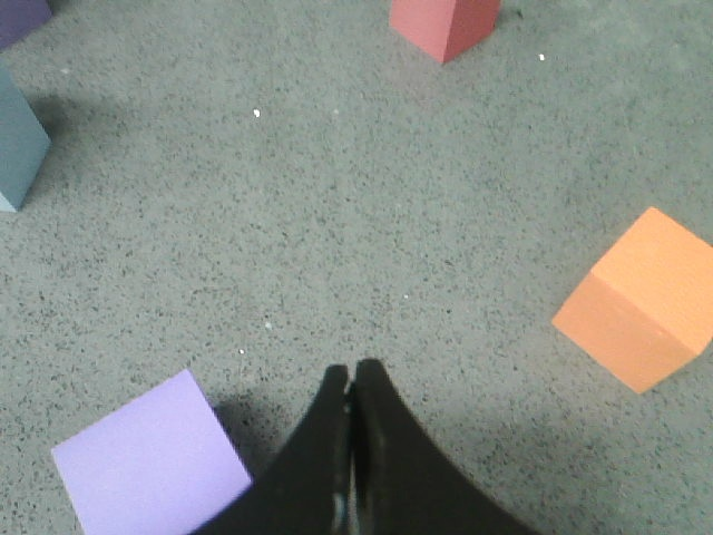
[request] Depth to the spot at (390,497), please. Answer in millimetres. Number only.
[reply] 68
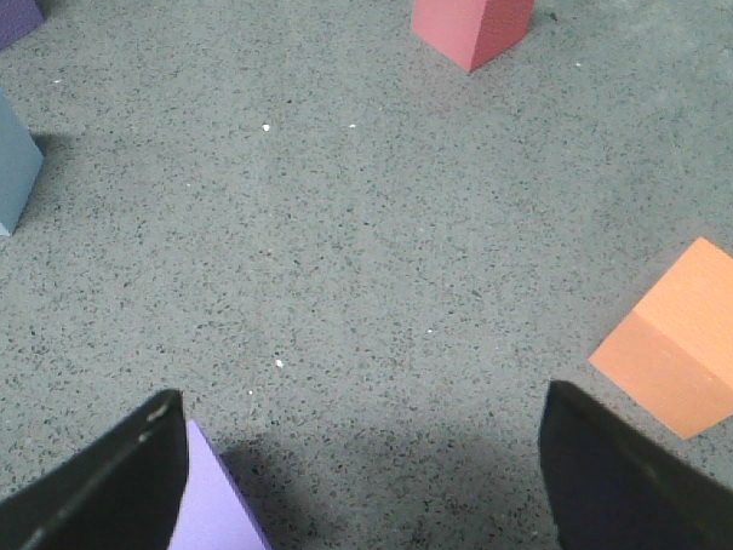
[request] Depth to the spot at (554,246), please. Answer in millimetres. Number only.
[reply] 362
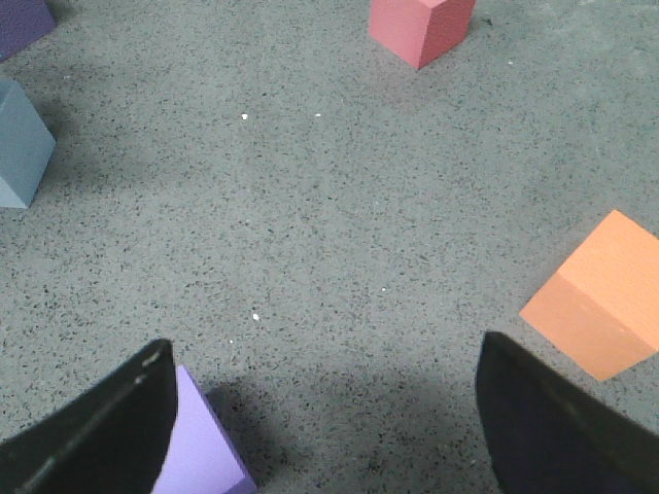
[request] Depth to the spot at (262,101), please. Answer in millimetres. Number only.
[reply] 410
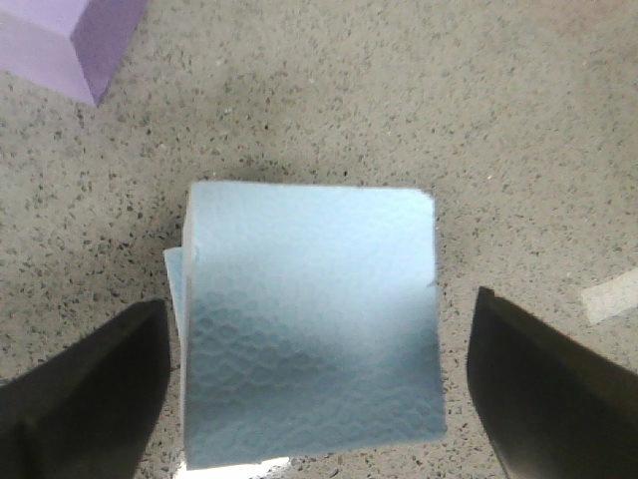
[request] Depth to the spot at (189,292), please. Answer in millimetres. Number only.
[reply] 101
